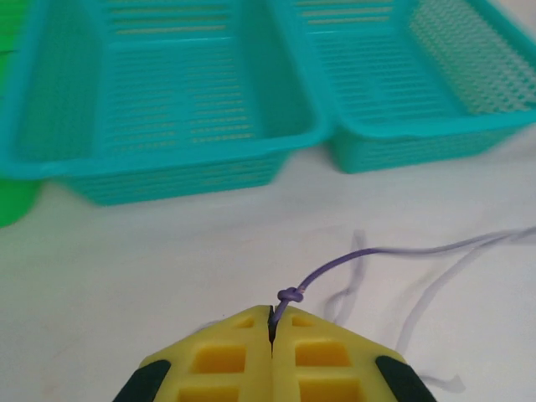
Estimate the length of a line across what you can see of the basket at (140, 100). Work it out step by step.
True span ≈ 25.1 cm
Edge pixels: (6, 102), (319, 102)
Apparent span = 319 - 6 = 313 px
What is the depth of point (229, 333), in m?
0.074
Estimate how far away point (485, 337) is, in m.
0.285
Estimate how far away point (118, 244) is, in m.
0.312
